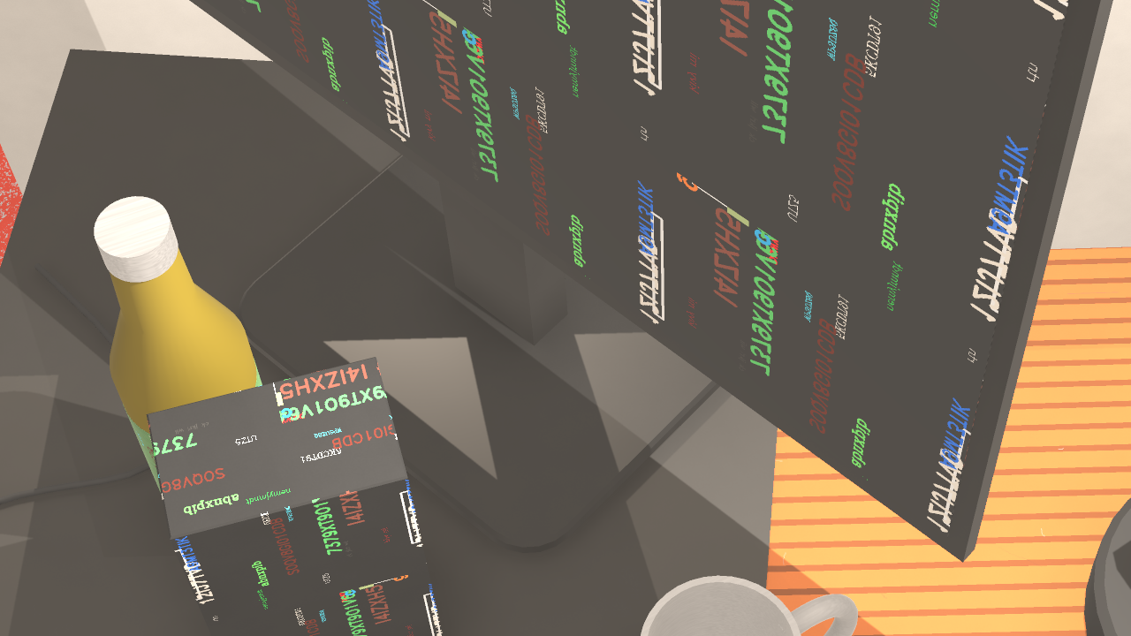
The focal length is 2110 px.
Query: How distant is the monitor at pixel [696, 212] from the box at pixel [295, 509]?
Result: 19.6 centimeters
Query: Tell me if the box at pixel [295, 509] is farther away than the point at [335, 250]. Yes or no?
Result: no
Query: What is the distance between the camera and the monitor at pixel [696, 212]?
Result: 81.9 centimeters
Query: The point at [1113, 107] is how far from the camera?
Result: 140.0 centimeters
Query: Give the depth of the point at [838, 479] relative to the camera.
Result: 101.7 centimeters
Query: Give me the depth of the point at [1049, 282].
Result: 107.4 centimeters
Query: For this image, determine the depth of the point at [430, 283].
Result: 107.8 centimeters
Query: distance from the point at [1018, 182] to the point at [335, 250]?
Result: 50.7 centimeters
